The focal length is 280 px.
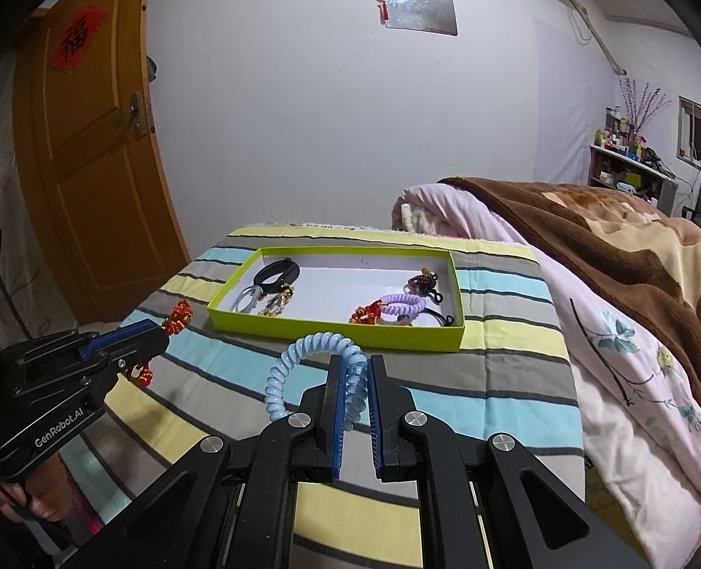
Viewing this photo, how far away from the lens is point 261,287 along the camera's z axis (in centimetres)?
35.7

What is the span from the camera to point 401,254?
0.377m

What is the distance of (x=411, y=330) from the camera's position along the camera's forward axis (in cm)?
25.1

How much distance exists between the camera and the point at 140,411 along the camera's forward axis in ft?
0.701

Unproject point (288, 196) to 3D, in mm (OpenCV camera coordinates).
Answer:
(-303, -428, 1321)

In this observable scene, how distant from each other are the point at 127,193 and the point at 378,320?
1.129 metres

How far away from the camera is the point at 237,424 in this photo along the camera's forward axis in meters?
0.211

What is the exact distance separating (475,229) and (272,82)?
1.092m

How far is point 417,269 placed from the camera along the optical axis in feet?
1.250

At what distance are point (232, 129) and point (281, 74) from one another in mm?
340

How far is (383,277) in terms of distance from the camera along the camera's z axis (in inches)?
14.77

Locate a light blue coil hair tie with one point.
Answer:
[303,352]

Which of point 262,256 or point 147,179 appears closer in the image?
point 262,256

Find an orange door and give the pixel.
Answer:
(88, 158)

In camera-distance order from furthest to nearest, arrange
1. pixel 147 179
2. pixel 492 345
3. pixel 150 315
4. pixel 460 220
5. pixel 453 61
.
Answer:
1. pixel 453 61
2. pixel 147 179
3. pixel 460 220
4. pixel 150 315
5. pixel 492 345

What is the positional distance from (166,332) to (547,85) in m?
2.113

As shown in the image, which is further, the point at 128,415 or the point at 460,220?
the point at 460,220

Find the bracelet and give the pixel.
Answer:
(180,315)

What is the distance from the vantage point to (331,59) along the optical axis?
0.985 m

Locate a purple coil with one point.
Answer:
[401, 303]

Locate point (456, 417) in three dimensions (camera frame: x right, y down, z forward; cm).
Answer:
(8.6, 10.8, 20.2)
